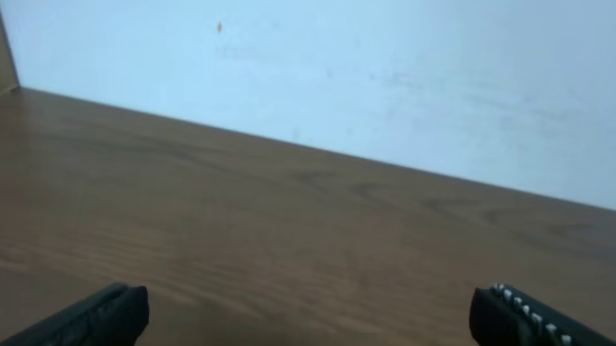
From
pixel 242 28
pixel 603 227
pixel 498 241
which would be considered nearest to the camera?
pixel 498 241

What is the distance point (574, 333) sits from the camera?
0.07 meters

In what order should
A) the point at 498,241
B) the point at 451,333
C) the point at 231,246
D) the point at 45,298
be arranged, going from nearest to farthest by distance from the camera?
the point at 45,298, the point at 451,333, the point at 231,246, the point at 498,241

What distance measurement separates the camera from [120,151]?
512 millimetres

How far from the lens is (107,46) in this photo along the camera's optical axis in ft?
1.86

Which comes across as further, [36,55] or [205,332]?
[36,55]

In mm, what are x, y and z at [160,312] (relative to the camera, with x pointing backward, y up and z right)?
(-320, -124, -131)

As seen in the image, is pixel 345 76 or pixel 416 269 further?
pixel 345 76

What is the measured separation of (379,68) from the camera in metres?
0.55

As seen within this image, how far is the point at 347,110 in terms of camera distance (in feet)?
1.92

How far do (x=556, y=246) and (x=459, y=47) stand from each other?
1.047 feet

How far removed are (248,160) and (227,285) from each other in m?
0.23

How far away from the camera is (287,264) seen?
15.52 inches

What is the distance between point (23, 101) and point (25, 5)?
146 mm

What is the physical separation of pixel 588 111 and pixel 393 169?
31.0 centimetres

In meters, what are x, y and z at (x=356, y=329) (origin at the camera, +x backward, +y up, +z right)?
(-0.341, -0.149, 0.046)

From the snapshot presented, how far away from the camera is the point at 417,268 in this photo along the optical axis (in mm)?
425

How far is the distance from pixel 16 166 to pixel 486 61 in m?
0.65

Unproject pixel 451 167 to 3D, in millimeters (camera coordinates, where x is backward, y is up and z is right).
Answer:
(-618, 10, 248)

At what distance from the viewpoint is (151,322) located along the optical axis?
31.2 cm

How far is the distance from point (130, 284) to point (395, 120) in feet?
1.44

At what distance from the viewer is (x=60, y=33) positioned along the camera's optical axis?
1.848 feet

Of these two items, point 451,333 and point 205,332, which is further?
point 451,333
